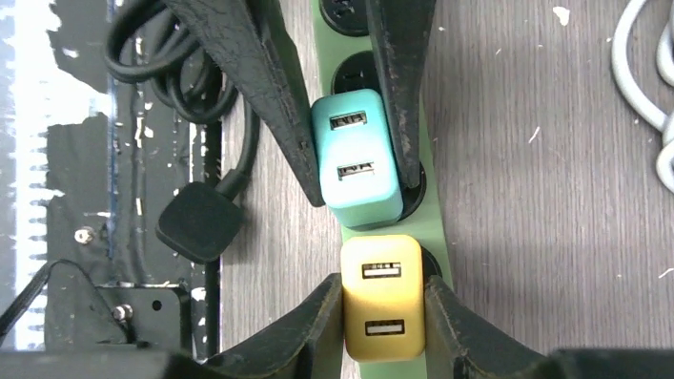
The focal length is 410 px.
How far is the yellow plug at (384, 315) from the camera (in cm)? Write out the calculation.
Actual size: about 4.0 cm
Edges: (380, 235), (387, 362)
Size in the image = sqrt((387 - 380)^2 + (362 - 235)^2) = 127 px
Depth = focal length * actual size / size in the image = 410 * 4.0 / 127 = 12.9 cm
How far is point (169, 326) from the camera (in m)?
0.23
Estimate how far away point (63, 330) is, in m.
0.24
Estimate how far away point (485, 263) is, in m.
0.22
